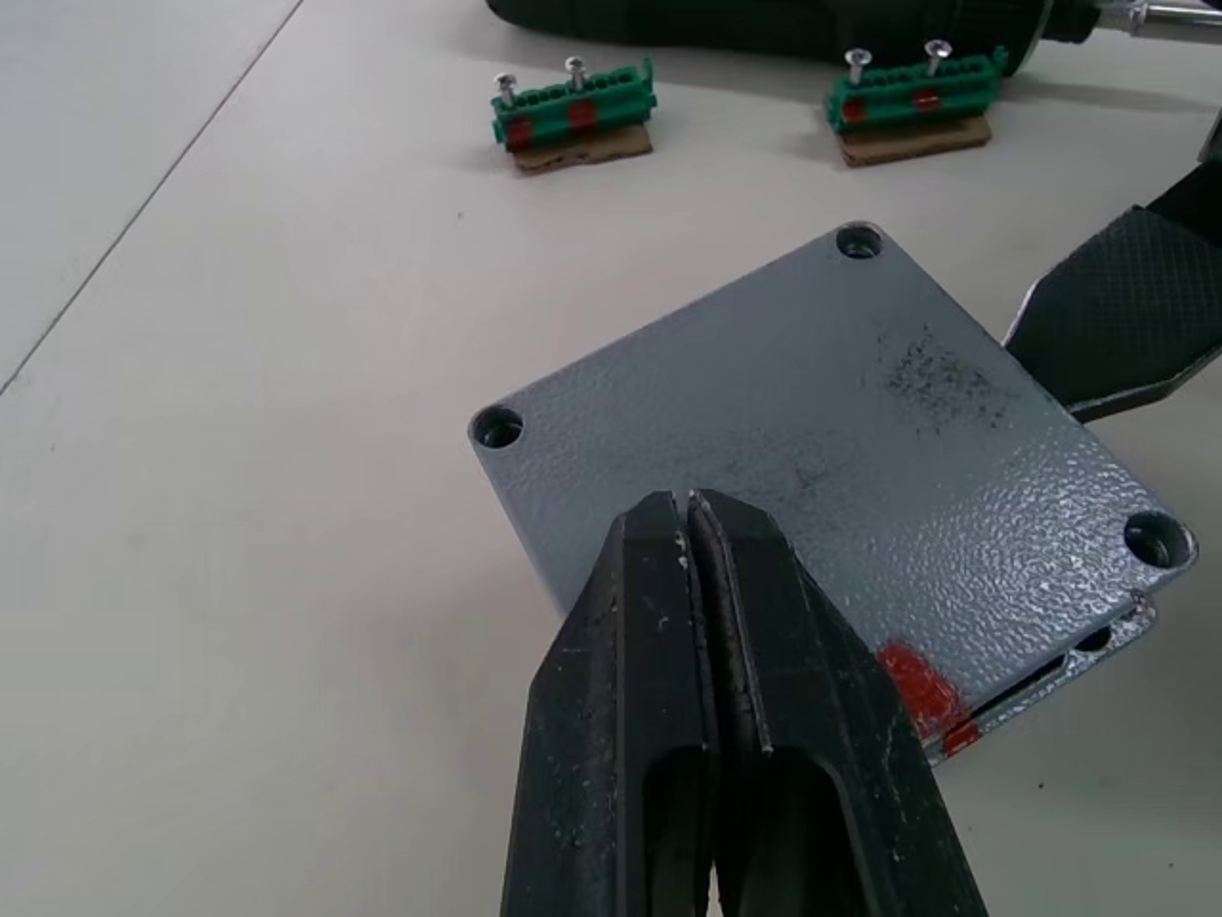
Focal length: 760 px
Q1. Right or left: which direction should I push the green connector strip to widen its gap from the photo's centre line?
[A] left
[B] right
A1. B

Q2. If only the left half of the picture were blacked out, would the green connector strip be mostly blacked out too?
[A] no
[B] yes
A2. A

